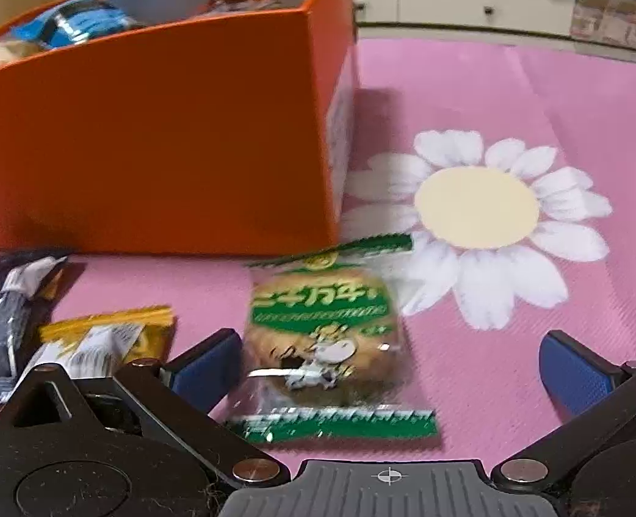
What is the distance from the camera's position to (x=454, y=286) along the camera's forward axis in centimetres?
17.2

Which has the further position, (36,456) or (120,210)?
(120,210)

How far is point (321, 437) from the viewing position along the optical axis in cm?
13.5

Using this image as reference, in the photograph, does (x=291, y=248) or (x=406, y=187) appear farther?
(x=406, y=187)

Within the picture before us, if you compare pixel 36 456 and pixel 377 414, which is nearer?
pixel 36 456

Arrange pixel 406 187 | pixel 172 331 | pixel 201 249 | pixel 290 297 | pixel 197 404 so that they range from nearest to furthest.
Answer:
pixel 197 404
pixel 290 297
pixel 172 331
pixel 201 249
pixel 406 187

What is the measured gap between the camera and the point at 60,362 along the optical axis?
0.443ft

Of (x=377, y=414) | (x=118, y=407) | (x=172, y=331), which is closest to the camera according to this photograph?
(x=118, y=407)

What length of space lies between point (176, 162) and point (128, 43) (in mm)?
47

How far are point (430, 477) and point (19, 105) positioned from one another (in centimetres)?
18.5

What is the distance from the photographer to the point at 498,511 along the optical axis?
0.155 ft

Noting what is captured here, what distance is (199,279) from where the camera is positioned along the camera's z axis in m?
0.189

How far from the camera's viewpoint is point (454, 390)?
0.140 meters

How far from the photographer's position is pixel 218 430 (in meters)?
0.072

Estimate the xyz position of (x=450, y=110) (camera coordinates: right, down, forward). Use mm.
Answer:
(84, -96, 272)

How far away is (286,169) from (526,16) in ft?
4.575

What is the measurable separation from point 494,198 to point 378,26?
1.324 meters

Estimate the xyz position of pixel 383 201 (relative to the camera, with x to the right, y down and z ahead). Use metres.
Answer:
(0.031, -0.027, 0.213)

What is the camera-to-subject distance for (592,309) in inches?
6.02

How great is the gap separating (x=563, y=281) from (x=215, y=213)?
0.142m

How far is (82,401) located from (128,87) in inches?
4.10

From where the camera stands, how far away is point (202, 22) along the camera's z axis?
11.9cm

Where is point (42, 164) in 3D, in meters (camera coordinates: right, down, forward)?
(-0.120, -0.037, 0.166)
